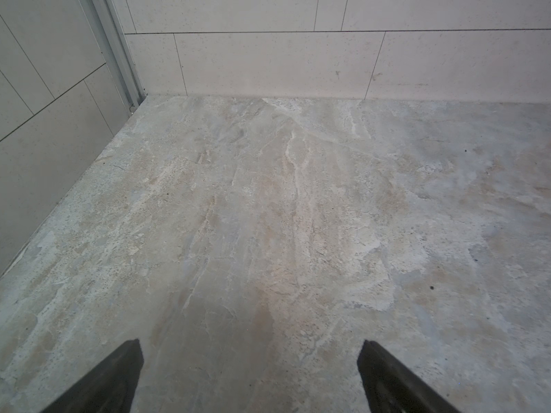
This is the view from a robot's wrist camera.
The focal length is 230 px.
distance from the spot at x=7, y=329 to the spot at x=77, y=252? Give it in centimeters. 6.5 centimeters
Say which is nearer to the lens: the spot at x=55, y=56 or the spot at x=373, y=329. the spot at x=373, y=329
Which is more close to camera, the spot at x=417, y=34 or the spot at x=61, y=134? the spot at x=61, y=134
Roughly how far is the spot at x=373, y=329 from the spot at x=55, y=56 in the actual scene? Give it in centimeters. 43.4 centimeters
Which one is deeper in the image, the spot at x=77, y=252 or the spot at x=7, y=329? the spot at x=77, y=252
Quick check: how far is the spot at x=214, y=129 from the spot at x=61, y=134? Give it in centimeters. 19.5 centimeters
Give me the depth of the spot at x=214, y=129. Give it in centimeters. 31.6 centimeters
